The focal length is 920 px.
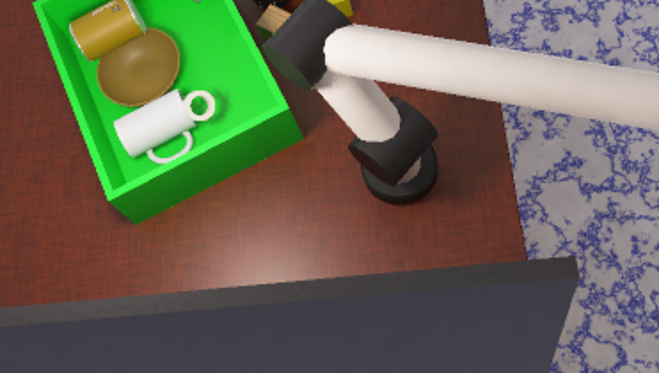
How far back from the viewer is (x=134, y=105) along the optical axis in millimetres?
1463

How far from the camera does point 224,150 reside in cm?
136.0

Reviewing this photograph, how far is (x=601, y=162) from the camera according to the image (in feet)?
6.919

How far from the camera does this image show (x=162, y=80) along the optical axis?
1.518 meters

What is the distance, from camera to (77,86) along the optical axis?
1.450 m

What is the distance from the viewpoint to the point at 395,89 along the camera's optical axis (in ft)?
4.768

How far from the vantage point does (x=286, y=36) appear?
1143mm

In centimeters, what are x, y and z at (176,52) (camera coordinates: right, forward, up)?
(-25.4, 149.4, 22.3)

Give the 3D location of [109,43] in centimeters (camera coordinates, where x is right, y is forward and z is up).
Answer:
(-36.0, 145.6, 23.3)

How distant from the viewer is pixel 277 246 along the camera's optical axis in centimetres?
139.7

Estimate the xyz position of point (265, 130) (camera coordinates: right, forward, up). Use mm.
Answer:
(-97, 1366, 84)

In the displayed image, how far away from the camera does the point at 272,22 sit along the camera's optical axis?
1.481 meters
